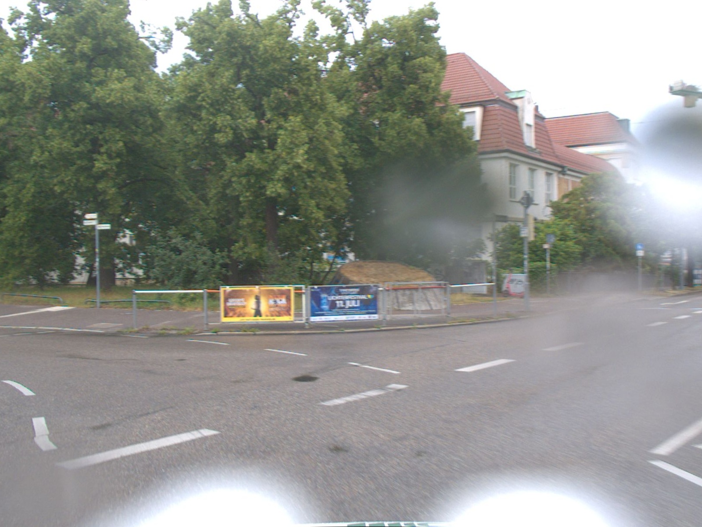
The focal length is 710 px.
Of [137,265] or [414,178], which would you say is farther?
[137,265]

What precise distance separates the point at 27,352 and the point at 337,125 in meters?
14.8

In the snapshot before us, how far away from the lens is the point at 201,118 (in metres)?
23.4

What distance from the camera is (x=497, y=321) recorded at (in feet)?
63.6

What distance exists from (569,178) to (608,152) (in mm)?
21701

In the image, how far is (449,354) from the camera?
1193 cm

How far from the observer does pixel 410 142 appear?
30029 millimetres

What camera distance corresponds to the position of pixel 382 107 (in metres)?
30.6

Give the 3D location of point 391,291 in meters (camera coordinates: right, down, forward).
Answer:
(1.32, 0.90, 23.33)

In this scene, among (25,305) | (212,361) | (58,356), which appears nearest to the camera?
(212,361)

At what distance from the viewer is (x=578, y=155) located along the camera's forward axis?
6536 cm

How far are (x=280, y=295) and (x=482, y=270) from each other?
17440 millimetres

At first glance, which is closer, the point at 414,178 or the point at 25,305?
the point at 25,305

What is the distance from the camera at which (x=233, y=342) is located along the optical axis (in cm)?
1492

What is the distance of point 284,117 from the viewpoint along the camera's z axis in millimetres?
25466

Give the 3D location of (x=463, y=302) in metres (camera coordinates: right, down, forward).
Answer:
(4.10, 1.35, 25.75)

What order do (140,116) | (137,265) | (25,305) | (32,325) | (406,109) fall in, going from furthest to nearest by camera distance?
(137,265), (406,109), (140,116), (25,305), (32,325)

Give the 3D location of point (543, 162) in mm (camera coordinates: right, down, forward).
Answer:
(14559, -7273, 53268)

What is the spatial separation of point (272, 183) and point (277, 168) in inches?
63.4

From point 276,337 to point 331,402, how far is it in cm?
806

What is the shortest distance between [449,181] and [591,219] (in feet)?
74.7

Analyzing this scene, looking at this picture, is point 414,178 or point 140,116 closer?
point 140,116

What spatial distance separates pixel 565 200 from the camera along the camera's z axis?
50605mm
